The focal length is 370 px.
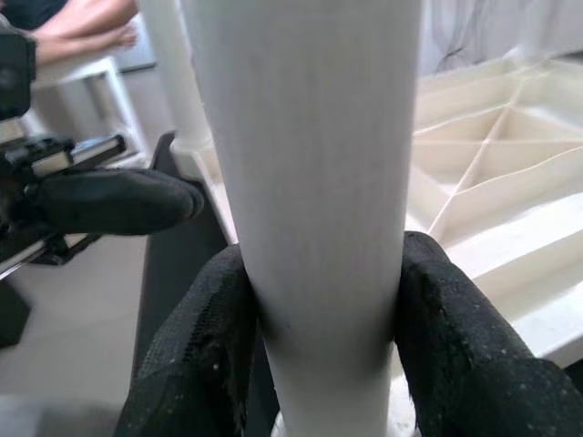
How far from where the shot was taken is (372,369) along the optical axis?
8.3cm

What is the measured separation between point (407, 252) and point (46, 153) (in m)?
0.162

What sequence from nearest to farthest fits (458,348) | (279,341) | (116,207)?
1. (458,348)
2. (279,341)
3. (116,207)

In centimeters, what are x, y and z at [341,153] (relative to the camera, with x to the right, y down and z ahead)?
(0.8, -0.9, 5.5)

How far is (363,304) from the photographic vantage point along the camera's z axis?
7.0cm

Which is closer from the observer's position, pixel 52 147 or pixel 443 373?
pixel 443 373

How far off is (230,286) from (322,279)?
20 mm

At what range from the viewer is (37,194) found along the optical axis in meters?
0.153

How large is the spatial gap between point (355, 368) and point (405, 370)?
0.035 feet

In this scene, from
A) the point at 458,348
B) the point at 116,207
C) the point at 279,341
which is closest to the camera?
the point at 458,348

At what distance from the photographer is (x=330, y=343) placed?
75 mm

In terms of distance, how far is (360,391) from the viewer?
0.281ft

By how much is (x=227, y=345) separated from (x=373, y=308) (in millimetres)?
29

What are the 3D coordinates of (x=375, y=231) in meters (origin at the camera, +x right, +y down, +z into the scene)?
(0.015, 0.003, 0.063)

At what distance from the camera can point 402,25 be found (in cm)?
5.2

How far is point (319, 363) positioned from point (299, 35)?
0.210ft

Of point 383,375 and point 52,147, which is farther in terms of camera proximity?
point 52,147

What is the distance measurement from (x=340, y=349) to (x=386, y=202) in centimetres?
3.4

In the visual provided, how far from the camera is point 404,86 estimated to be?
0.057 m

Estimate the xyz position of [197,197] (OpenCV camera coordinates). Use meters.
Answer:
(-0.038, -0.007, 0.154)

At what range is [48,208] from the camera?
152 mm

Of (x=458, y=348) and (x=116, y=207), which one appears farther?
(x=116, y=207)

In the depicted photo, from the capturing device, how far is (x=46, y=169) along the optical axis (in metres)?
0.162
